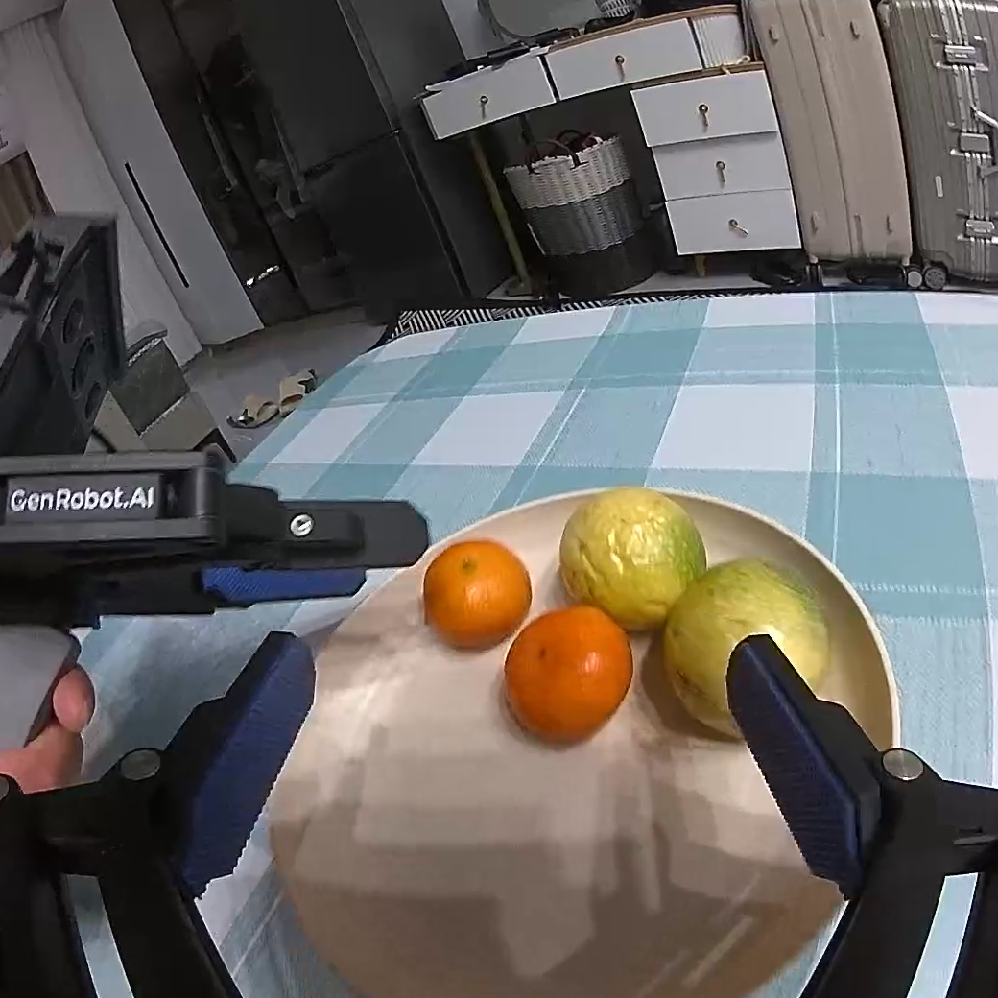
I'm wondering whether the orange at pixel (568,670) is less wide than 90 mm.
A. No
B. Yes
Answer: B
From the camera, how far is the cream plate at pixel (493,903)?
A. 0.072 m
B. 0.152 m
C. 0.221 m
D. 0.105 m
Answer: B
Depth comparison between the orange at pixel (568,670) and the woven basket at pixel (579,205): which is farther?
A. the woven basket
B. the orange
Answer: A
